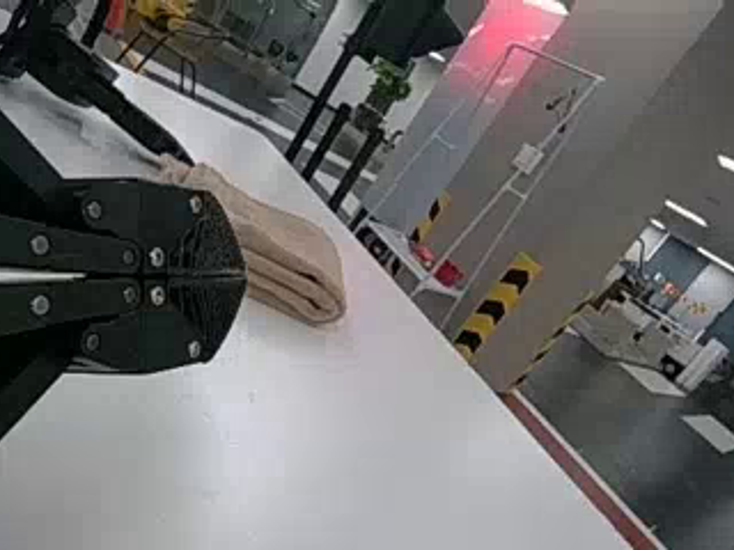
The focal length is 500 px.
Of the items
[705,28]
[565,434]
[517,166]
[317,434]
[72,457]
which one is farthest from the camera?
[565,434]

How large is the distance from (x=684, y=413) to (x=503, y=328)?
489.7 cm

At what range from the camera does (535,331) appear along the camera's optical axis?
265.6cm

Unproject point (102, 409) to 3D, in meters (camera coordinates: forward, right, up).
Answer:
(0.283, -0.143, -0.073)

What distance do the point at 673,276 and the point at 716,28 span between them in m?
8.025

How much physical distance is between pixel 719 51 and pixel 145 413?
8.480 ft

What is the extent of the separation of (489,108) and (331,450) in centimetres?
254.5

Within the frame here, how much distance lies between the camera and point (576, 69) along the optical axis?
1.997 metres

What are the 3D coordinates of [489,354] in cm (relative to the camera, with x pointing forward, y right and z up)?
(256.1, 64.4, -41.4)

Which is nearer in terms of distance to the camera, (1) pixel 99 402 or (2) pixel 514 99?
(1) pixel 99 402

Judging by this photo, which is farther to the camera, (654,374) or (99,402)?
(654,374)

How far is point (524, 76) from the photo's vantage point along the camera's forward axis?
245.6cm

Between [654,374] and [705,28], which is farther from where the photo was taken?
[654,374]

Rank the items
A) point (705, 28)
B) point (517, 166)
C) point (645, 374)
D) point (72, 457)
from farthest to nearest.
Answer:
point (645, 374), point (517, 166), point (705, 28), point (72, 457)

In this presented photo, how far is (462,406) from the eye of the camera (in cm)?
51.3

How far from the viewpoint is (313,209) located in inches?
32.35

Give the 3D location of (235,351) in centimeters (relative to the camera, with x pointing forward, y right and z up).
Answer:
(39.0, -10.0, -5.9)

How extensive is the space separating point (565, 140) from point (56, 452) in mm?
2213

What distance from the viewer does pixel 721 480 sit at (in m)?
4.222

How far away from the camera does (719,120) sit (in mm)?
2329

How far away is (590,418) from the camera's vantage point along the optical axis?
3686mm

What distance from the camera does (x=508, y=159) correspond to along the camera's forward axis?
7.978 ft

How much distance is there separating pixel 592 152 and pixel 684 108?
49.1 centimetres
